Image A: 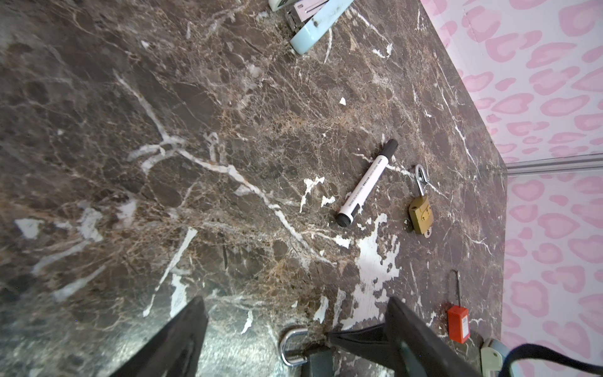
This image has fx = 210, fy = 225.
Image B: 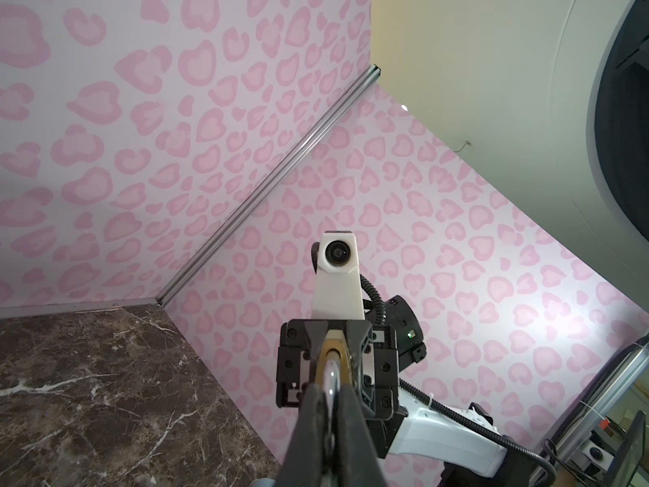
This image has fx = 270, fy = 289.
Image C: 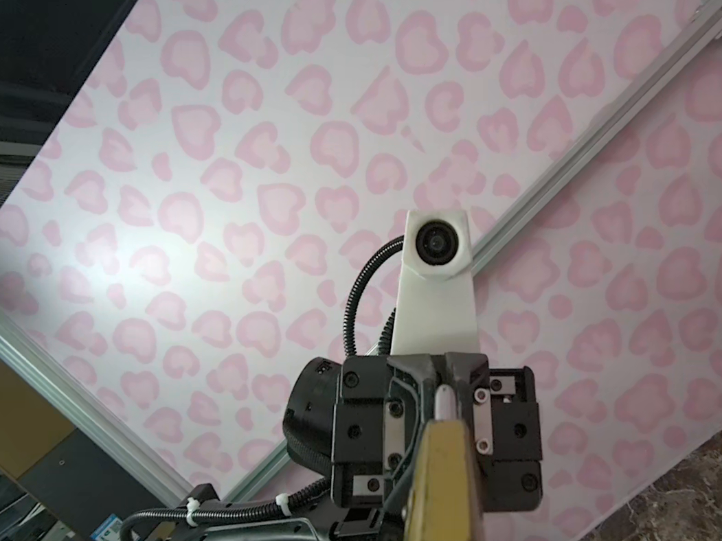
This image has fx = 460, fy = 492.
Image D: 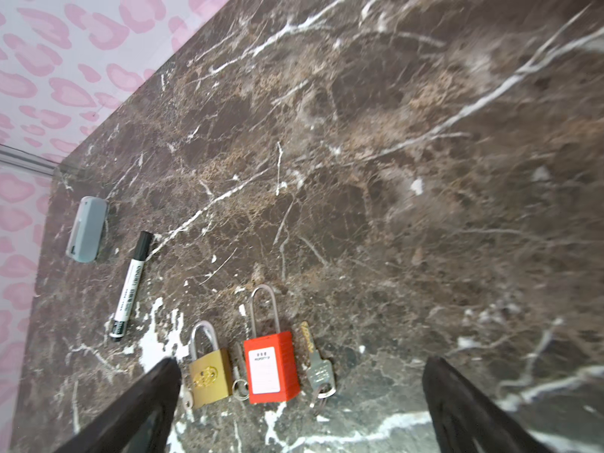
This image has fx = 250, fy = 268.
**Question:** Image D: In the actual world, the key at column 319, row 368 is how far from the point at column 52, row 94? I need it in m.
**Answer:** About 0.70 meters, straight-line.

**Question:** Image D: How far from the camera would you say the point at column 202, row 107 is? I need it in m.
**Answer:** Its depth is about 0.35 meters.

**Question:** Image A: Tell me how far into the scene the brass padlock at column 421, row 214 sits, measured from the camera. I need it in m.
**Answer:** Maybe 0.31 meters.

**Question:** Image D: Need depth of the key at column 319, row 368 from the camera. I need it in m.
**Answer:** 0.20 meters.

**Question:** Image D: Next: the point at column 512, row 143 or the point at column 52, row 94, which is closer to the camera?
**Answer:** the point at column 512, row 143

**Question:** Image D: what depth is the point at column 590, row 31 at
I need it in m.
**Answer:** It's about 0.15 meters away.

